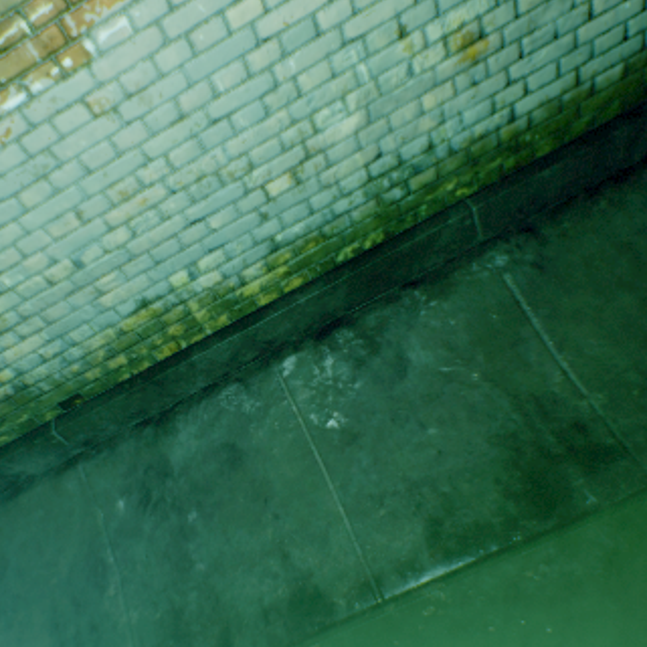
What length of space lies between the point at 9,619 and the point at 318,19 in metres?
3.37

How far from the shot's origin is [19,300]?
293cm

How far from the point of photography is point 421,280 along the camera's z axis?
3.53 m

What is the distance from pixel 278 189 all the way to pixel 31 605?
260cm

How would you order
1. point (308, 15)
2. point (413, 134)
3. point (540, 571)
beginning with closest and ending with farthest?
1. point (308, 15)
2. point (540, 571)
3. point (413, 134)

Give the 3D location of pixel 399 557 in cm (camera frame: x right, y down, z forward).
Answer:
(33, 107, 294)

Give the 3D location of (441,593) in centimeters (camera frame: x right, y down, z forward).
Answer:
(52, 122, 291)

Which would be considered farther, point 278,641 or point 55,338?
point 55,338

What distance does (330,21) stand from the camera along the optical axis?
266 centimetres

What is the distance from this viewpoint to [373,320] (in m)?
3.48

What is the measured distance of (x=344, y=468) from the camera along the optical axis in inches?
128

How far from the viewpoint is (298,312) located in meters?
3.44

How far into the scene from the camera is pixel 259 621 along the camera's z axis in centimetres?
294

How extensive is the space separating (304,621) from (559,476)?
1.31 metres

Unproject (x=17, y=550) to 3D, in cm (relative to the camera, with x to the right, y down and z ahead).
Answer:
(-176, 131, 341)

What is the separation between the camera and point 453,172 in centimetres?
335

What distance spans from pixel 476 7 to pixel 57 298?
7.26ft

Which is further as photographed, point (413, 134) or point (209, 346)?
point (209, 346)

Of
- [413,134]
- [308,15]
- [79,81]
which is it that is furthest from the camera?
[413,134]

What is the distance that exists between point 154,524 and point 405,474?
1.36m

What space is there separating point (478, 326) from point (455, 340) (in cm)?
13

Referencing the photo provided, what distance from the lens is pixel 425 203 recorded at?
341cm
